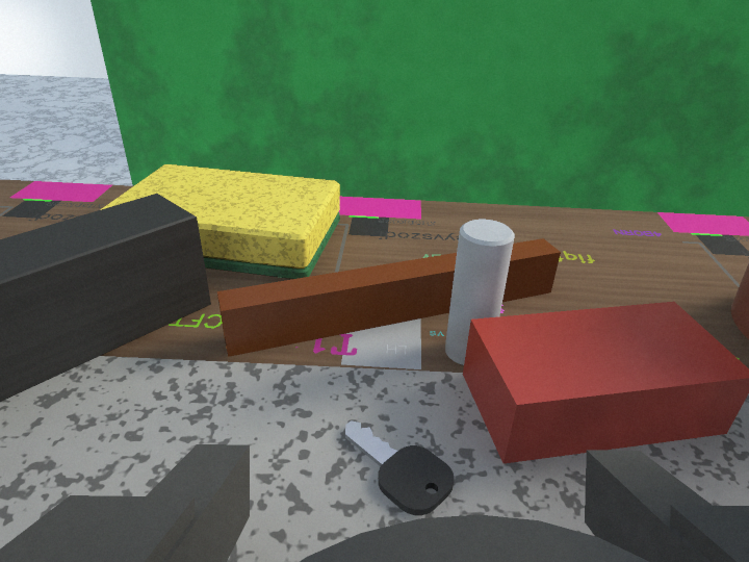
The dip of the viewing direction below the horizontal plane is 33 deg.
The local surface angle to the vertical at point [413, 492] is 90 deg.
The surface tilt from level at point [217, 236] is 90 deg.
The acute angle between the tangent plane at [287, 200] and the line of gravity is 90 deg.
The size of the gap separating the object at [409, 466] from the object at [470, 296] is 49 millimeters.
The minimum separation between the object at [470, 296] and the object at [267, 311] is 18 millimeters.
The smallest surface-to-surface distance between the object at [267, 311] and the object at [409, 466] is 52 millimeters.
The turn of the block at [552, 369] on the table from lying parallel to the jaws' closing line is 11 deg.
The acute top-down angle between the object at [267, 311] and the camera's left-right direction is 20 deg.
